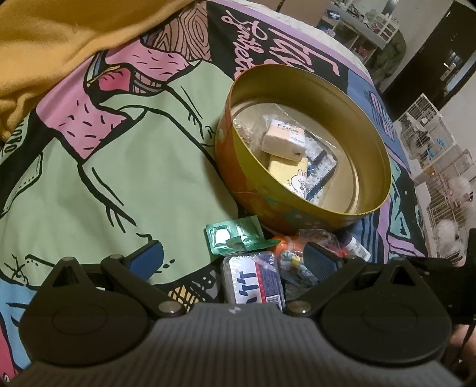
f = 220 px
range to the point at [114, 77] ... 29 cm
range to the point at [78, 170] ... 21 cm
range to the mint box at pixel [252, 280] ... 20 cm
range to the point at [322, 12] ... 142 cm
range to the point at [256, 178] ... 22 cm
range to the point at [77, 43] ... 23 cm
